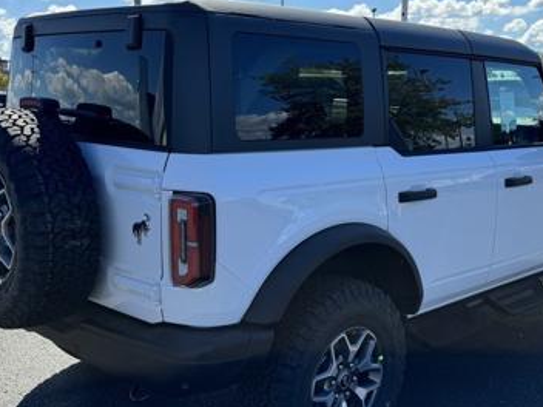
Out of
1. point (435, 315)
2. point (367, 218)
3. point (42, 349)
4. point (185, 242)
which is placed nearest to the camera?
point (185, 242)

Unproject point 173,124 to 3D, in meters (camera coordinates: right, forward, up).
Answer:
(-0.37, 2.61, 0.30)

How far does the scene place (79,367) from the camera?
4251 mm

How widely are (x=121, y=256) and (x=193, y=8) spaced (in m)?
1.01

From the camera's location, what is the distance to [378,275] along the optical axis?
11.0ft

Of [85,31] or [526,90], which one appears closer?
[85,31]

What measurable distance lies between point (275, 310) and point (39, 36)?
188 centimetres

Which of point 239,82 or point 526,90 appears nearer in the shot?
point 239,82

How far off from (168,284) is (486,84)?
2.30 metres

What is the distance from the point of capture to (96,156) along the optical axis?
285 centimetres

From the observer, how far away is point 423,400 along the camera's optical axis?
12.5 feet

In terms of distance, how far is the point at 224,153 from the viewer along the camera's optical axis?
8.56 ft

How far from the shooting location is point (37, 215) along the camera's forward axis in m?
2.62

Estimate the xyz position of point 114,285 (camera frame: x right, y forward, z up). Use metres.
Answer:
(-0.64, 2.82, -0.34)

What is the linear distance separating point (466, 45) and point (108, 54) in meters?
1.99

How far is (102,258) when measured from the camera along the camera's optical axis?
286 cm

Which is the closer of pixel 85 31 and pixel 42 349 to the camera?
pixel 85 31

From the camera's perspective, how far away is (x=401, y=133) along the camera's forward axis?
3333 mm

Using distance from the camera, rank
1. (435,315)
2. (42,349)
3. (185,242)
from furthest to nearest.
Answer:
(42,349)
(435,315)
(185,242)

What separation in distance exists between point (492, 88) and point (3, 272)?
279 cm

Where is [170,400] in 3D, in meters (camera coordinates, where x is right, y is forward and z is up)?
(-0.57, 3.84, -1.11)

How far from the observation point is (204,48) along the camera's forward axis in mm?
2629

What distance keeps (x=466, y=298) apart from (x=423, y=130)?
3.52 feet
